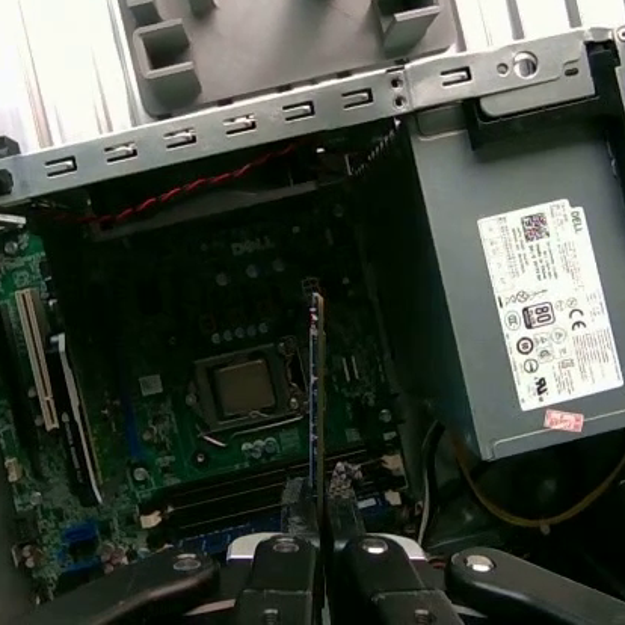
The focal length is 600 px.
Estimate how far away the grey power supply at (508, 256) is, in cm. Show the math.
Physical span ≈ 11.9 cm
Edges: (486, 147), (548, 443)
Span in the image = √((548 - 486)² + (443 - 147)²) = 302 px
Depth = focal length × physical span / span in the image = 600 × 11.9 / 302 = 23.6 cm
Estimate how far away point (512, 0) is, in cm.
38.9
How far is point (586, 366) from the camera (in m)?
0.23
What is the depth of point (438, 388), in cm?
28.1
